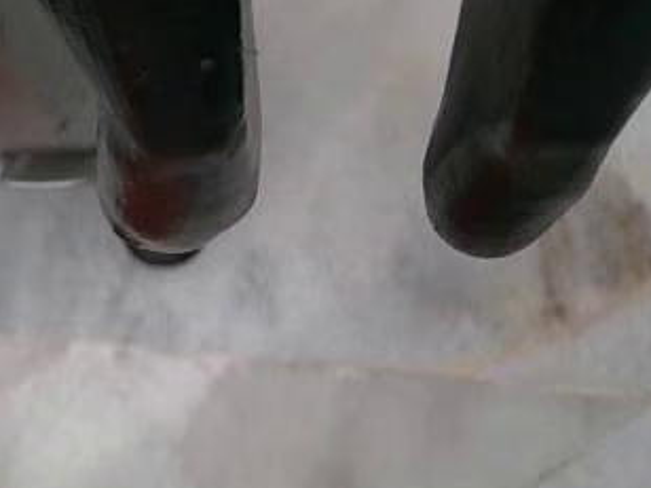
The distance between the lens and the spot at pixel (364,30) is 61.2 centimeters.
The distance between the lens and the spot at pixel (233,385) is 59.3 centimeters.
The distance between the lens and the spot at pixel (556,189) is 8.3 centimeters.
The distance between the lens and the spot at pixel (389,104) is 61.2 centimeters.
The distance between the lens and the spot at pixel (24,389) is 57.7 centimeters.
